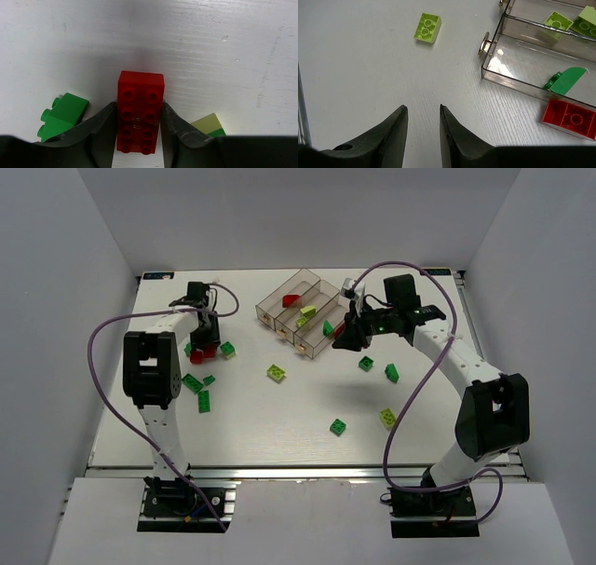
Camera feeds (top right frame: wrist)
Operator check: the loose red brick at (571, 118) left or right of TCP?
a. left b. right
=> b
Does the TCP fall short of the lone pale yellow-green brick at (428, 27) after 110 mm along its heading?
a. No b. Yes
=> b
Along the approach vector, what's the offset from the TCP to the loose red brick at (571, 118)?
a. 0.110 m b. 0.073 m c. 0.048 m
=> c
